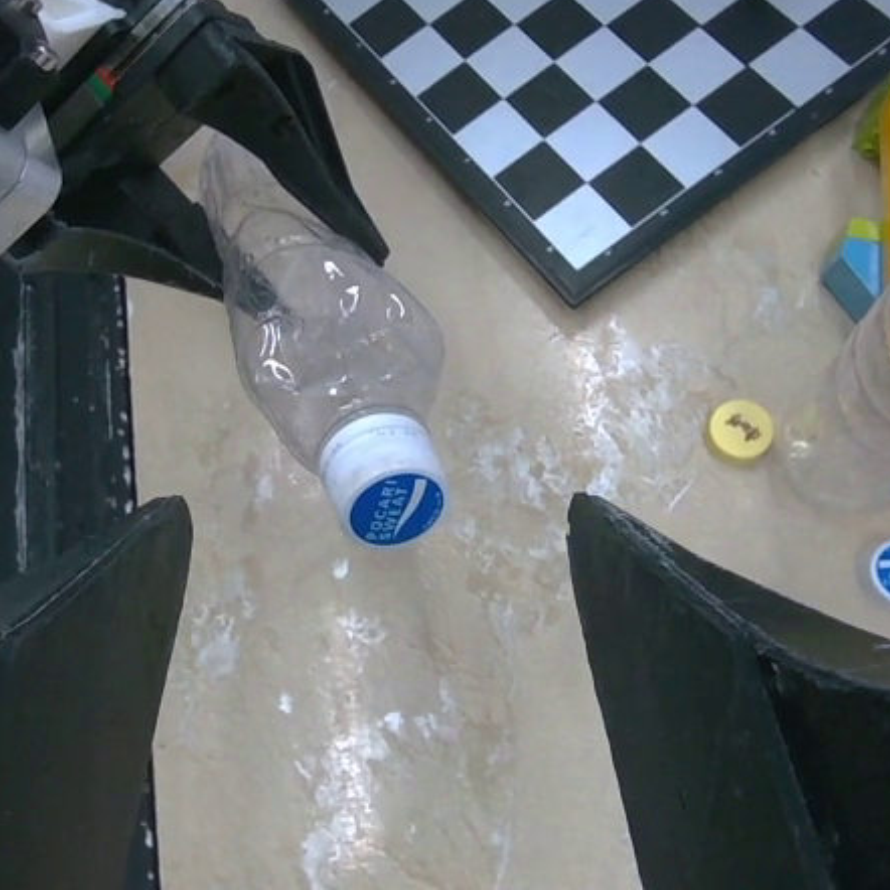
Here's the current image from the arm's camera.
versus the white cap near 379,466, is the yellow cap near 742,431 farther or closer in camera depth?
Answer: Farther.
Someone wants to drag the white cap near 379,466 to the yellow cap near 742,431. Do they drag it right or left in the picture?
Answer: Right.
